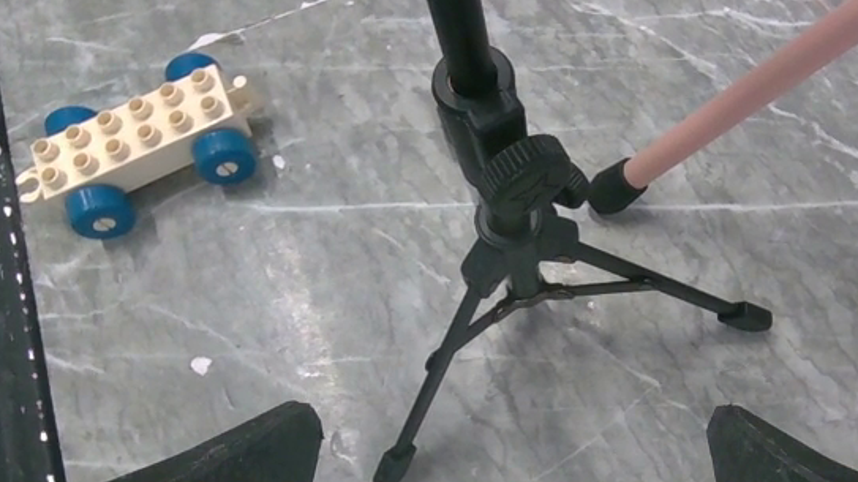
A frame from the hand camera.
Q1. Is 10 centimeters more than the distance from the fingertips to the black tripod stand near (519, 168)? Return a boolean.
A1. true

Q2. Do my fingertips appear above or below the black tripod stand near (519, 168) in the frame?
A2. below

